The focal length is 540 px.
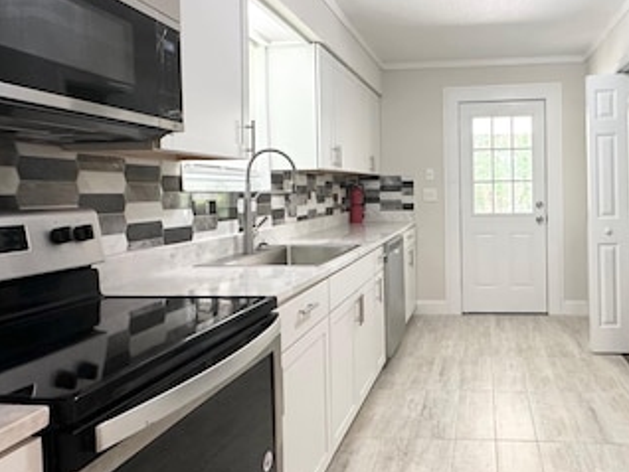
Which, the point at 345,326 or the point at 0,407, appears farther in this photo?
the point at 345,326

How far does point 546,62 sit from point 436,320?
2579 millimetres

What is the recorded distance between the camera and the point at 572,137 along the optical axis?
4.51m

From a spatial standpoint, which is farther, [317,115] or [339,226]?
[339,226]

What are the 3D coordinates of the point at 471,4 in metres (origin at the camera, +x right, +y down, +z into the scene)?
(1.03, -1.51, 3.31)

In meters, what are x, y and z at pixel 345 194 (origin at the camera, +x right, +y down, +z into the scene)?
(0.32, -0.39, 4.98)

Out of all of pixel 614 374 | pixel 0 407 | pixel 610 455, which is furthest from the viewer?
pixel 614 374

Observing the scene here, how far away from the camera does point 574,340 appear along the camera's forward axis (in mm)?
3870

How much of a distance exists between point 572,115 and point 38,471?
4.76 meters

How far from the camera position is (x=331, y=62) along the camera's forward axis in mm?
3512

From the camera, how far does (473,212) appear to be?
4876 millimetres

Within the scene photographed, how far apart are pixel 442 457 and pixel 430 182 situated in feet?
9.93

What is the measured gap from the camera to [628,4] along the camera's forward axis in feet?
9.97

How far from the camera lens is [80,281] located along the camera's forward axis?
1.62 meters

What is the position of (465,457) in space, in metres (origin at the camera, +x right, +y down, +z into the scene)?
(0.68, 0.97, 2.37)

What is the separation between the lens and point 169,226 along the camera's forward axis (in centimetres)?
227

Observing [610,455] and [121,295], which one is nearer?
[121,295]

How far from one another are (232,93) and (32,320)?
3.44 ft

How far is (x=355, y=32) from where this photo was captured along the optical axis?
403cm

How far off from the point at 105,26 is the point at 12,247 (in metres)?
0.54

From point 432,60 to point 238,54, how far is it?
313 centimetres

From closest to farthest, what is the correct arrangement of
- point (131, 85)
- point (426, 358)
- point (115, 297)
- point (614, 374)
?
point (131, 85) → point (115, 297) → point (614, 374) → point (426, 358)

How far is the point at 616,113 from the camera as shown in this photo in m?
3.33
